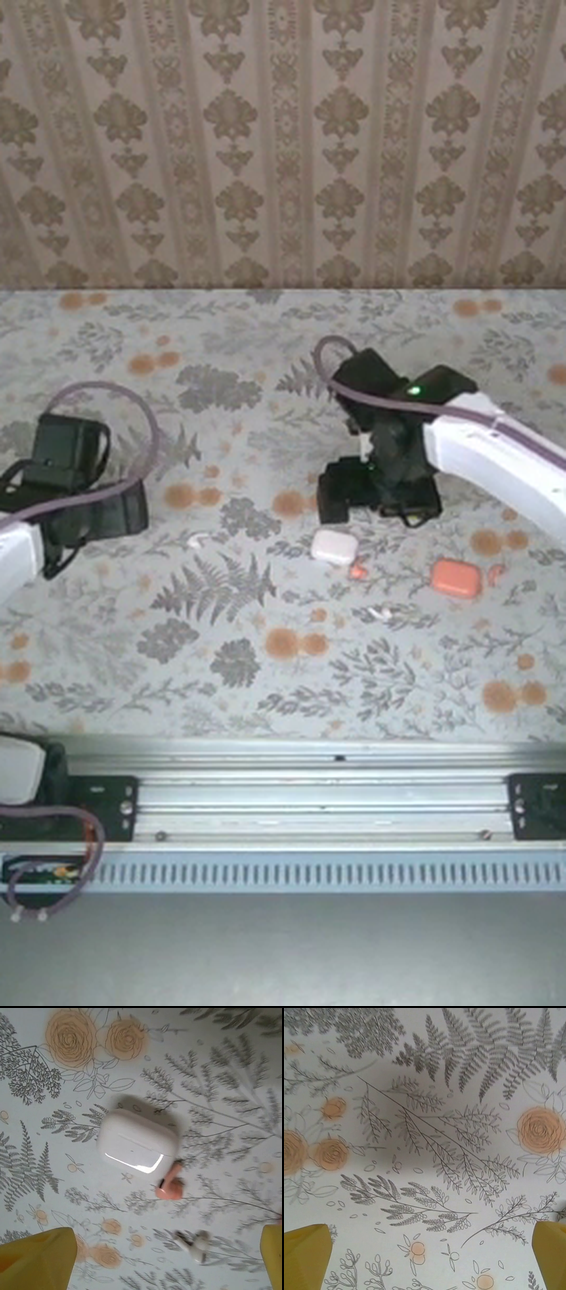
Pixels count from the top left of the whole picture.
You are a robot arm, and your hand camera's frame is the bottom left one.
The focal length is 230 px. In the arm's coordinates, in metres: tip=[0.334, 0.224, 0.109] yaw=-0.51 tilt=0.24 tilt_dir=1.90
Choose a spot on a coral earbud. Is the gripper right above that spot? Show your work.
Coral earbud: at (170, 1184)
Where the gripper would land: (187, 1161)
Gap right in the picture ≈ -0.012 m
Gap up in the picture ≈ -0.017 m
Picture right, in the arm's axes = (cos(yaw), sin(yaw)) = (cos(-0.51), sin(-0.51)) = (0.873, -0.488)
Picture up, in the arm's axes = (-sin(yaw), cos(yaw)) = (0.488, 0.873)
Move = gap right × picture right + gap up × picture up = -0.012 × (0.873, -0.488) + (-0.017) × (0.488, 0.873) = (-0.019, -0.009) m
New position = tip + move = (0.334, 0.224) + (-0.019, -0.009) = (0.315, 0.215) m
Length of the move = √((-0.019)² + (-0.009)²) = 0.021 m
Lined up (within 0.02 m)? 0.021 ≥ 0.02, so no
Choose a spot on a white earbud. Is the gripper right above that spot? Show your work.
White earbud: at (192, 1246)
Where the gripper would land: (187, 1161)
Gap right in the picture ≈ 0.006 m
Gap up in the picture ≈ -0.082 m
Picture right, in the arm's axes = (cos(yaw), sin(yaw)) = (cos(-0.51), sin(-0.51)) = (0.873, -0.488)
Picture up, in the arm's axes = (-sin(yaw), cos(yaw)) = (0.488, 0.873)
Move = gap right × picture right + gap up × picture up = 0.006 × (0.873, -0.488) + (-0.082) × (0.488, 0.873) = (-0.035, -0.075) m
New position = tip + move = (0.334, 0.224) + (-0.035, -0.075) = (0.299, 0.149) m
Length of the move = √((-0.035)² + (-0.075)²) = 0.083 m
Lined up (within 0.02 m)? 0.083 ≥ 0.02, so no
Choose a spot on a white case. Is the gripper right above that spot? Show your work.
White case: at (137, 1144)
Where the gripper would land: (187, 1161)
Gap right in the picture ≈ -0.033 m
Gap up in the picture ≈ 0.018 m
Picture right, in the arm's axes = (cos(yaw), sin(yaw)) = (cos(-0.51), sin(-0.51)) = (0.873, -0.488)
Picture up, in the arm's axes = (-sin(yaw), cos(yaw)) = (0.488, 0.873)
Move = gap right × picture right + gap up × picture up = -0.033 × (0.873, -0.488) + 0.018 × (0.488, 0.873) = (-0.020, 0.032) m
New position = tip + move = (0.334, 0.224) + (-0.020, 0.032) = (0.314, 0.256) m
Length of the move = √((-0.020)² + 0.032²) = 0.038 m
Lined up (within 0.02 m)? 0.038 ≥ 0.02, so no
